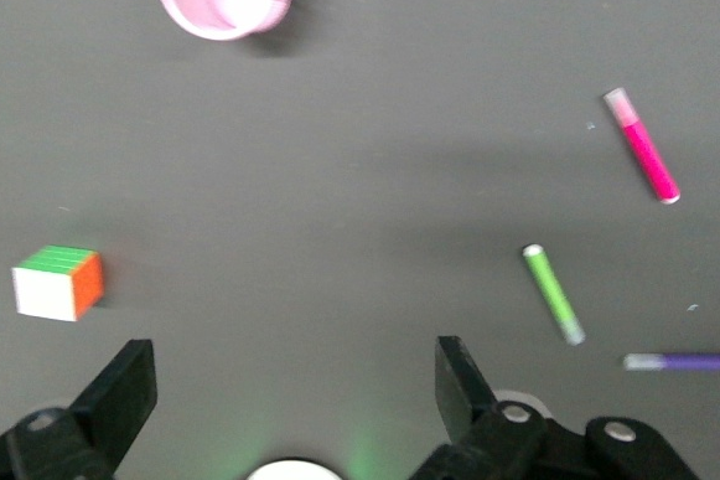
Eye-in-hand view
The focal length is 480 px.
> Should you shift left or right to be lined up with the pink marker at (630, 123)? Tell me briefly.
Easy: right.
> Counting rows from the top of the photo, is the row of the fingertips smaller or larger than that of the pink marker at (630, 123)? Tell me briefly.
The row number is larger for the fingertips.
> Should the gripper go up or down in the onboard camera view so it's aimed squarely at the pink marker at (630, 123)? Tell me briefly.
The gripper should go up.
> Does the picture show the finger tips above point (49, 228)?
No.
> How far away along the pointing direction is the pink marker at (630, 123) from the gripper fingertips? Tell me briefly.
Roughly 30.7 cm ahead of the tips.
